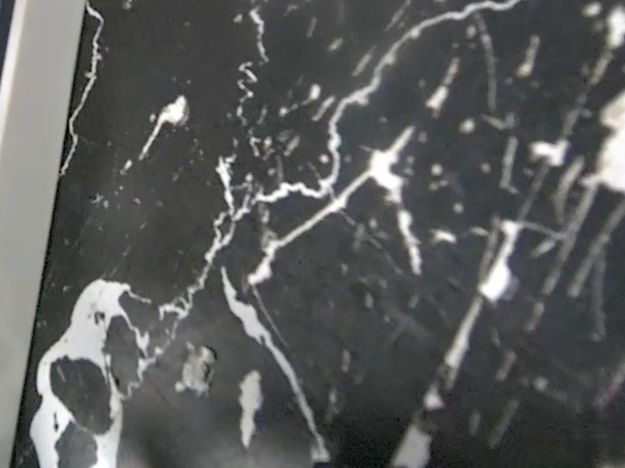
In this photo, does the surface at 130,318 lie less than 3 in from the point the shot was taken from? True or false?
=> false
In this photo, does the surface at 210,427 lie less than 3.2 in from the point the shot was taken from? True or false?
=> false
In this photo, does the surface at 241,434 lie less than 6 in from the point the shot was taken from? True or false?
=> true
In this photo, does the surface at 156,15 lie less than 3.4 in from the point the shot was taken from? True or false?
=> false
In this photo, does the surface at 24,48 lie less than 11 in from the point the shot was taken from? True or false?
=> true
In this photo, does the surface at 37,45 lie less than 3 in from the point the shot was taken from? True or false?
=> false
